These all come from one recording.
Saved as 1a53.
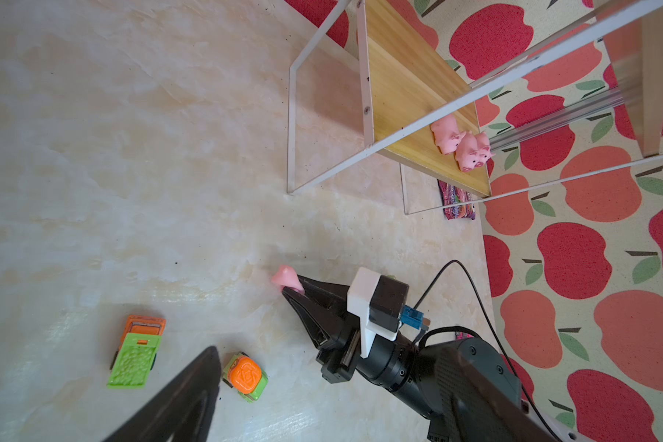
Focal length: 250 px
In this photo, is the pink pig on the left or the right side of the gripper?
right

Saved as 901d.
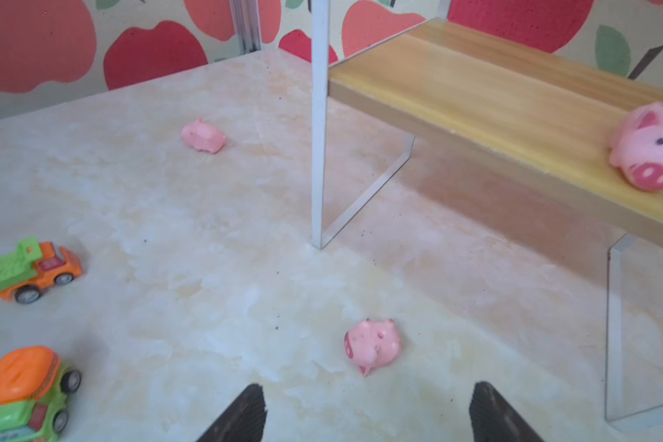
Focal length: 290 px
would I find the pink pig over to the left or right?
right

